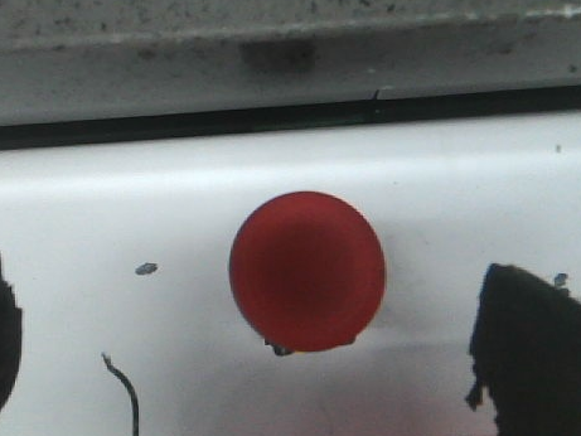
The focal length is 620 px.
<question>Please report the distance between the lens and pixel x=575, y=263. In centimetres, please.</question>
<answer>22.8 cm</answer>
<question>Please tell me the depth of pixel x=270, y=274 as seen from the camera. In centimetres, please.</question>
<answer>15.2 cm</answer>
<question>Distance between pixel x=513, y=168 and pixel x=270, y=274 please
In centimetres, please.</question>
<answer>12.6 cm</answer>
